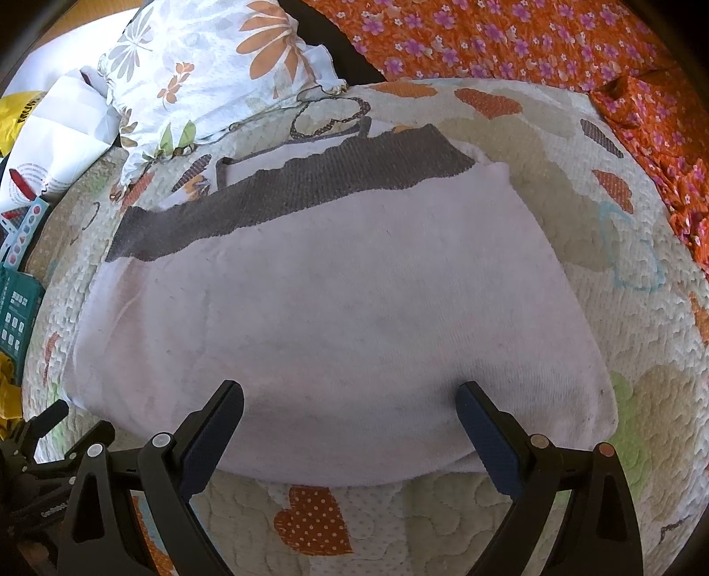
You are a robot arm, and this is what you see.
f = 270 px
- less depth (the spot at (568,352) vs the spot at (361,141)): the spot at (568,352)
- the spot at (124,308) range from camera: 17.9 cm
- estimated depth of the spot at (402,324): 12.9 cm
- viewer distance to the spot at (445,332): 12.2 cm
